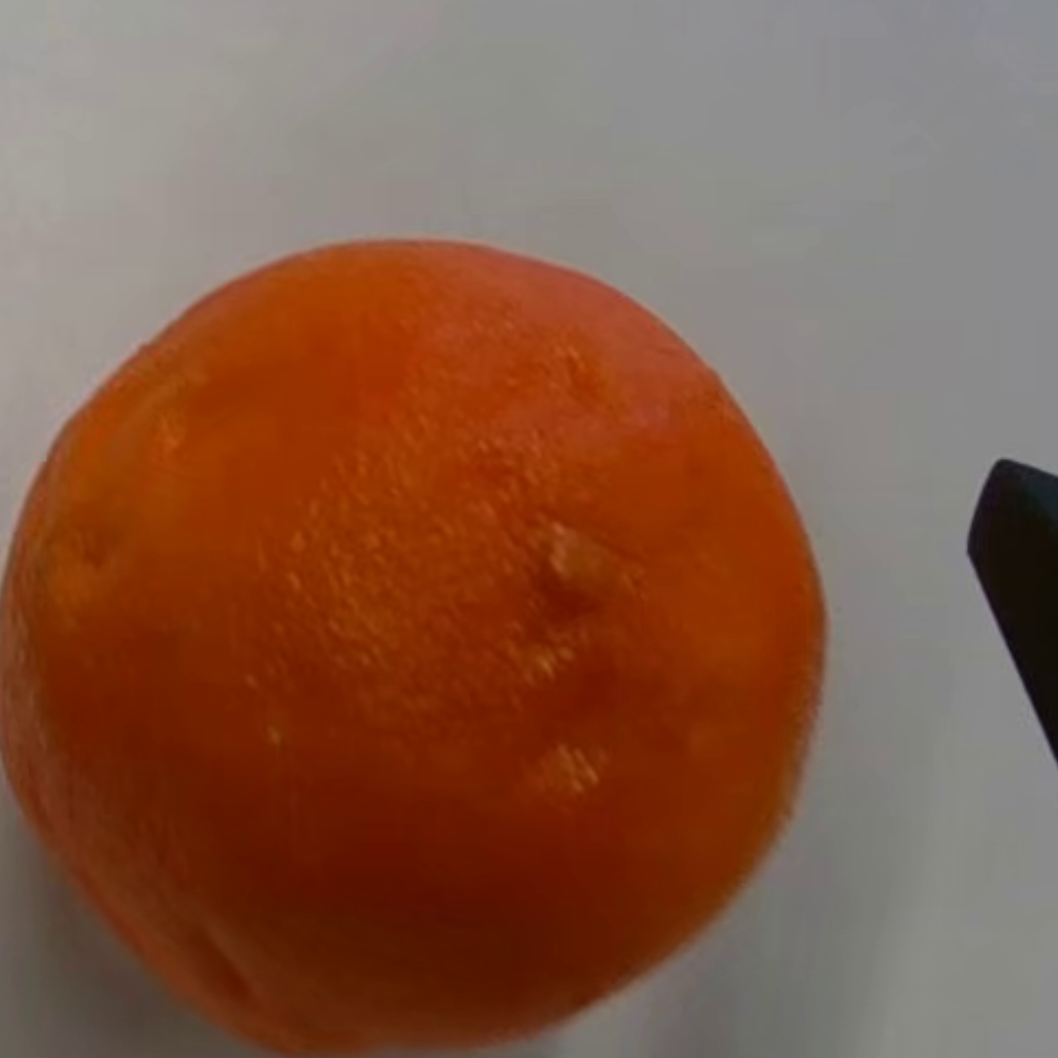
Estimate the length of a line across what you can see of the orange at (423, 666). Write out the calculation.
Actual size ≈ 6.5 cm
Opposite edges: (156, 338), (663, 962)
Apparent size = √((663 - 156)² + (962 - 338)²) = 804 px
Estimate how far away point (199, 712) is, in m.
0.10
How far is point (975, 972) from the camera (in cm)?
18.6
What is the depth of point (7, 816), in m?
0.16
